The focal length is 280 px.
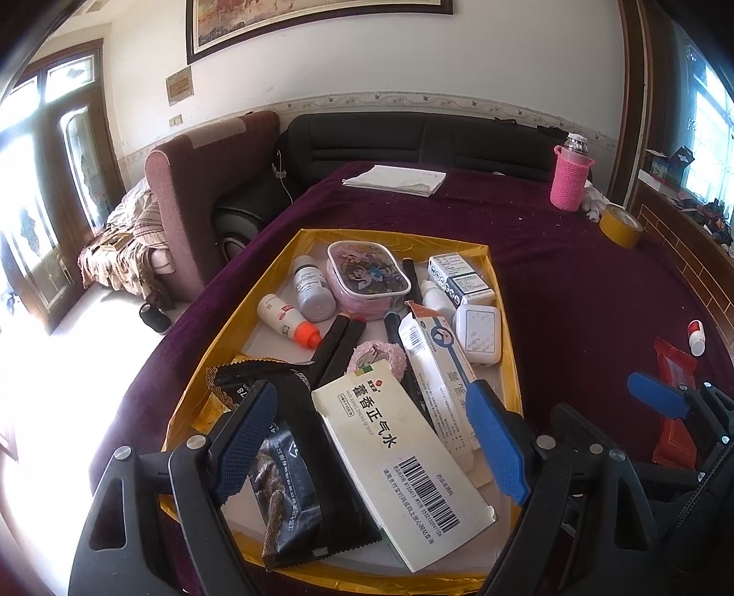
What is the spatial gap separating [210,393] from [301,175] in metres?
1.50

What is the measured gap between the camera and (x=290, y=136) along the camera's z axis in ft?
4.46

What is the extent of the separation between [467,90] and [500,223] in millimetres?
1407

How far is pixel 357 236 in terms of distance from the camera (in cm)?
31.6

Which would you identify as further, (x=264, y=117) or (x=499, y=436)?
(x=264, y=117)

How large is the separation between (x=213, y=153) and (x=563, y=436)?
1.48 metres

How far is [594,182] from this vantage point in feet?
4.07

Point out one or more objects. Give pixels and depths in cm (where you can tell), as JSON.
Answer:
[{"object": "red packet", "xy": [676, 443]}, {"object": "pink lidded box", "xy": [367, 279], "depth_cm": 26.2}, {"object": "maroon armchair", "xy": [201, 183], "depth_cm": 103.0}, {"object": "black sofa", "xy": [413, 142], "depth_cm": 128.1}, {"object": "black packet", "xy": [293, 472], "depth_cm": 12.5}, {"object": "white bottle", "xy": [696, 337]}]

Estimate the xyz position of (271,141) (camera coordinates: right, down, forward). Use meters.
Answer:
(-0.586, -1.023, 1.419)

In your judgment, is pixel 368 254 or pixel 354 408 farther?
pixel 368 254

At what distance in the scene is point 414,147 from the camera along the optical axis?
129.2 centimetres

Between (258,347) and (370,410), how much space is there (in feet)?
0.50

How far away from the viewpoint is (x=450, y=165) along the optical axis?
1.27m

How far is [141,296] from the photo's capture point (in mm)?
1462

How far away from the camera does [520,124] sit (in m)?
1.20

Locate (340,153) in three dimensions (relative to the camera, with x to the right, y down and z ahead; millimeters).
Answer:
(-153, -860, 1373)

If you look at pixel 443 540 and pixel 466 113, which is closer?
pixel 443 540

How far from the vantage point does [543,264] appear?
33.7 centimetres
